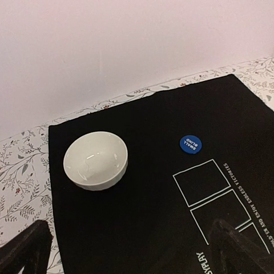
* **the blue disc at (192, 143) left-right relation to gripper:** right
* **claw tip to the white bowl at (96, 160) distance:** 29.9 centimetres
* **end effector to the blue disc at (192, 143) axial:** 29.6 centimetres
